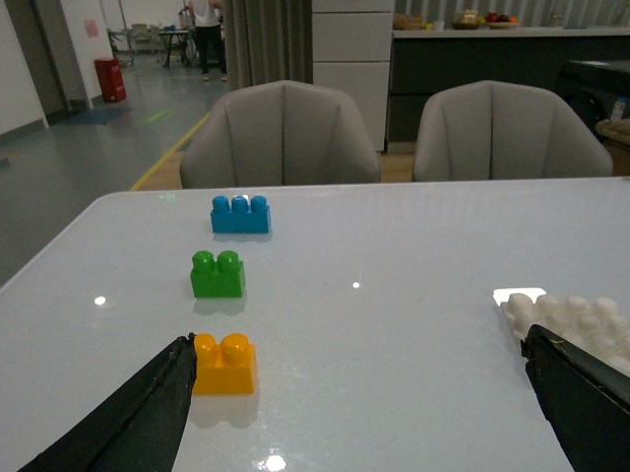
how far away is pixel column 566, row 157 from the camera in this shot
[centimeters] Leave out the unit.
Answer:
101.0
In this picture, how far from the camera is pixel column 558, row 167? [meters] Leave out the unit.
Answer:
1.024
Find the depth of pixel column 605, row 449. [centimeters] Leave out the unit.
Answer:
7.6
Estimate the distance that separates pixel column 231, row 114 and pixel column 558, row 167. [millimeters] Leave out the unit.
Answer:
825
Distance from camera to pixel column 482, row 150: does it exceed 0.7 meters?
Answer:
yep
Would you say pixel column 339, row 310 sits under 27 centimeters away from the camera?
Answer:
nope
